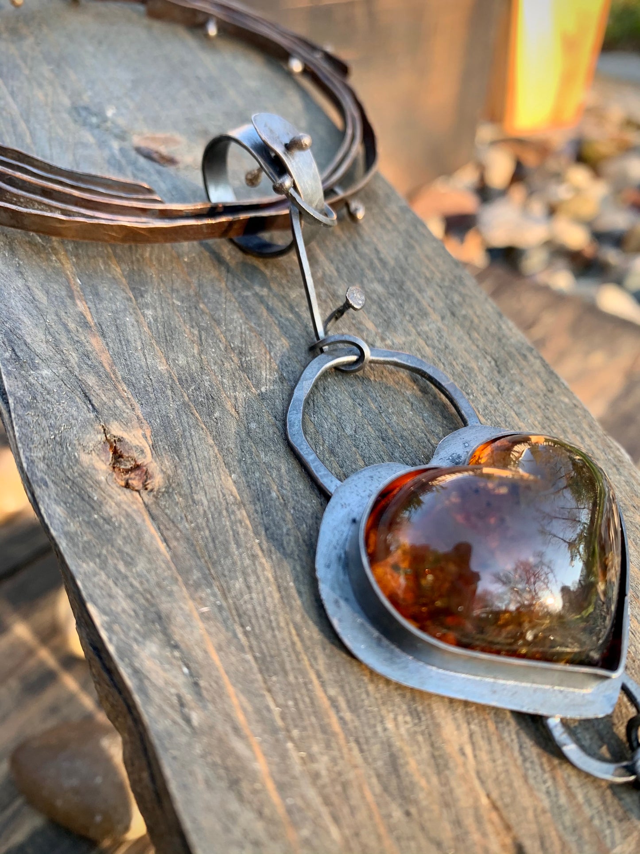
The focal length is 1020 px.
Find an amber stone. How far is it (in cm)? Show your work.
Location: (503, 552)
Endpoints: (368, 522), (618, 575)
Apparent size = √((618 - 368)² + (575 - 522)²) = 256 px
True size ≈ 3.2 cm
Distance = focal length × true size / apparent size = 1020 × 3.2 / 256 = 12.8 cm
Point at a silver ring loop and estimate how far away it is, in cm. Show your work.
Location: (348, 360)
Endpoints: (287, 423), (439, 369)
Apparent size = √((439 - 287)² + (423 - 369)²) = 161 px
True size ≈ 2.4 cm
Distance = focal length × true size / apparent size = 1020 × 2.4 / 161 = 15.2 cm
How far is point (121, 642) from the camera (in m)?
0.121
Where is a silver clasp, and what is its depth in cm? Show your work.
Location: (289, 185)
Endpoints: (246, 125), (335, 341)
Apparent size = √((335 - 246)² + (341 - 125)²) = 234 px
True size ≈ 3.5 cm
Distance = focal length × true size / apparent size = 1020 × 3.5 / 234 = 15.3 cm
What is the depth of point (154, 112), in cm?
18.5
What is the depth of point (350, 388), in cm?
15.4
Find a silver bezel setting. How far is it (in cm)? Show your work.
Location: (426, 650)
Endpoints: (323, 524), (597, 716)
Apparent size = √((597 - 323)² + (716 - 524)²) = 335 px
True size ≈ 4.1 cm
Distance = focal length × true size / apparent size = 1020 × 4.1 / 335 = 12.5 cm
